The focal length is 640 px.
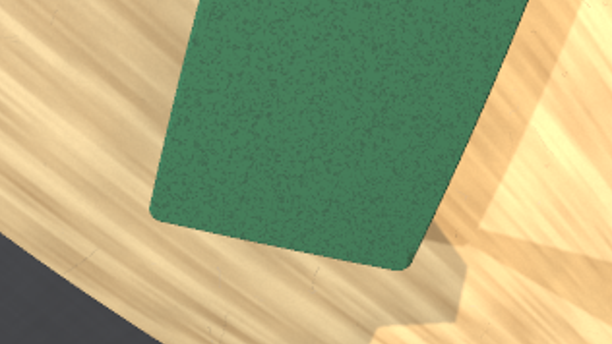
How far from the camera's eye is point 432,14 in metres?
0.142

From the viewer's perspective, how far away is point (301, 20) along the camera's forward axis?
140 mm

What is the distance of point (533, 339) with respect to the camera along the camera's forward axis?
23.4cm

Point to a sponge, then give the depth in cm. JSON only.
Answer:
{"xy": [351, 31], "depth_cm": 14.2}

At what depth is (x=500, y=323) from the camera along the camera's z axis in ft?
0.748

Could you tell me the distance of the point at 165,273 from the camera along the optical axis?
0.667 feet

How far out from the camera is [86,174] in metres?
0.183

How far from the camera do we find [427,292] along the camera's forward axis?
21.7 centimetres

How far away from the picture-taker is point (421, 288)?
0.216 metres
